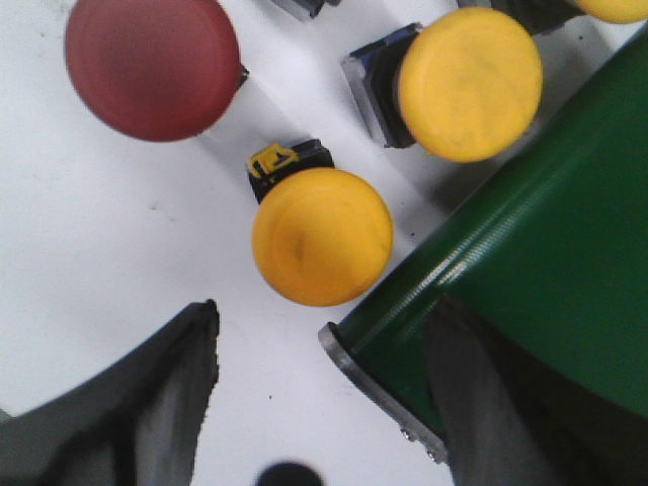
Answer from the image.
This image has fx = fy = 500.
**For an observer opposite the camera and looking at it, does the red button @ (154,65) appear to the right of the yellow button @ (471,70)?**
yes

**If I tell you to grab whichever is farther left in the image, which do you take, the yellow button @ (471,70) or the red button @ (154,65)?**
the red button

